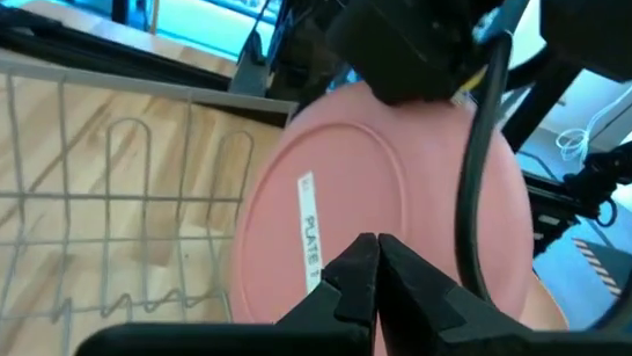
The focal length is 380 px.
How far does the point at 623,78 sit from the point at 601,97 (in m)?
2.881

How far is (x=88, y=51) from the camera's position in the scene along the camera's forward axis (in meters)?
0.512

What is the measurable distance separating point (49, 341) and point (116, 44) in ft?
1.405

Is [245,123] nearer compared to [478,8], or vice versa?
[478,8]

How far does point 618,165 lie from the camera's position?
611 millimetres

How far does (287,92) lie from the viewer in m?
0.523

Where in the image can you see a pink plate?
(387, 216)

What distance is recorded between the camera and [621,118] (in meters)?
2.418

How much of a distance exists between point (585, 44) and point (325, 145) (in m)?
0.125

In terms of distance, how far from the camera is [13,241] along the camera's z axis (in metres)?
0.294

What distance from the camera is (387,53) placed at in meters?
0.163

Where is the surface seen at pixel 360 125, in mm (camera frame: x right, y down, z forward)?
(23, -27, 193)

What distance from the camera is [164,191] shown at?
15.23 inches

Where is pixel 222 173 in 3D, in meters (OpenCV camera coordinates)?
(-0.107, -0.005, 0.437)

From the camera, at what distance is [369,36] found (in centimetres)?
16.2

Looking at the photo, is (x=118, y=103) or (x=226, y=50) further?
(x=226, y=50)

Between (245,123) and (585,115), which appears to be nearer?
(245,123)

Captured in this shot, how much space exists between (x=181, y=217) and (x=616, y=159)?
27.38 inches
